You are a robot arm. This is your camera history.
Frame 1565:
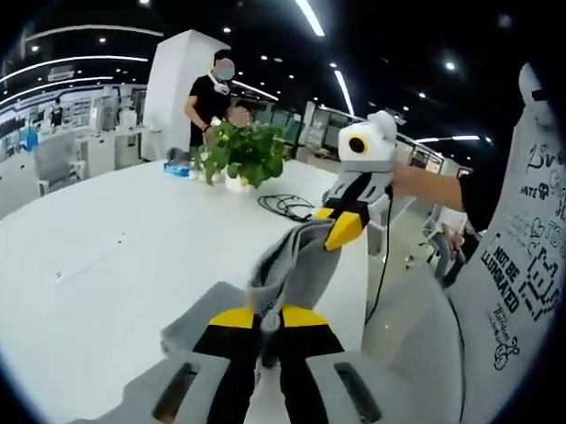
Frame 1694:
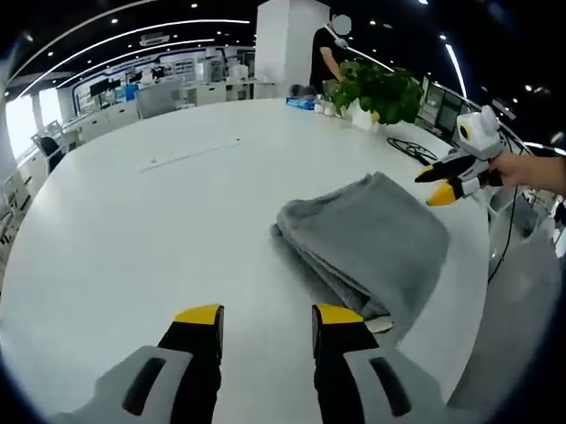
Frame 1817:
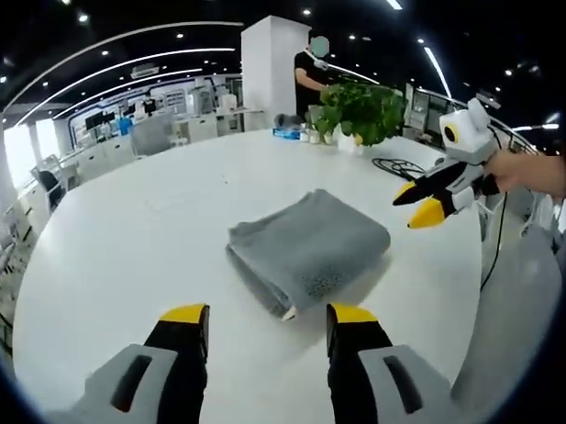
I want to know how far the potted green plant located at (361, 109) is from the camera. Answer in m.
approximately 0.59 meters
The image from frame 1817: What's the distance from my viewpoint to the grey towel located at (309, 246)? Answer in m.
approximately 0.24 meters
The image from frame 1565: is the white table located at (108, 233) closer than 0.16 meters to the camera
no
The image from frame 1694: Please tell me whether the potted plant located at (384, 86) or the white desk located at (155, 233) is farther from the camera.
the potted plant
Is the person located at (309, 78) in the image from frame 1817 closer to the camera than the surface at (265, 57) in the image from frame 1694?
yes
